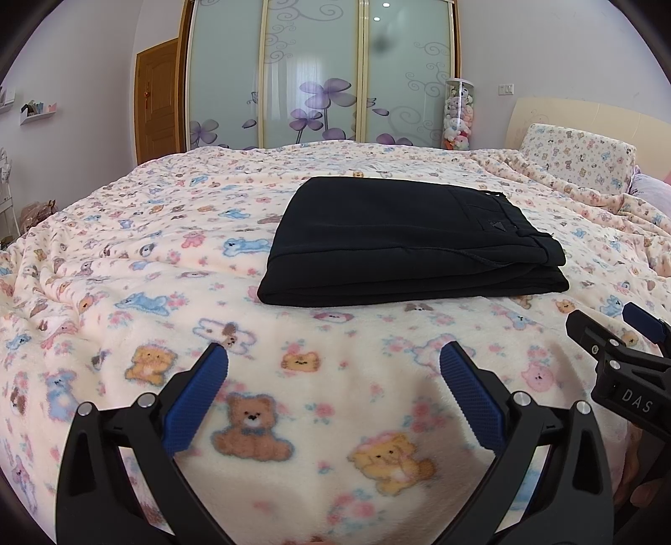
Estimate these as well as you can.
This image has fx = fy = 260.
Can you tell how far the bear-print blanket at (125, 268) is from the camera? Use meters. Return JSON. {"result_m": 0.213}
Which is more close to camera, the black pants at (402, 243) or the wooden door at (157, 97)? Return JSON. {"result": "black pants"}
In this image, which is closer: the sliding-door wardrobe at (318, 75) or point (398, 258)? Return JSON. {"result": "point (398, 258)"}
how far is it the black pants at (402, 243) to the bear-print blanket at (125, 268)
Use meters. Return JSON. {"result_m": 0.285}
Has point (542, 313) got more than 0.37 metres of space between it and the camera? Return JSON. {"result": false}
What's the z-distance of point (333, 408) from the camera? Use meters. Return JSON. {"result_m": 0.105}
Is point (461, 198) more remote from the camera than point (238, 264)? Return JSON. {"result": true}
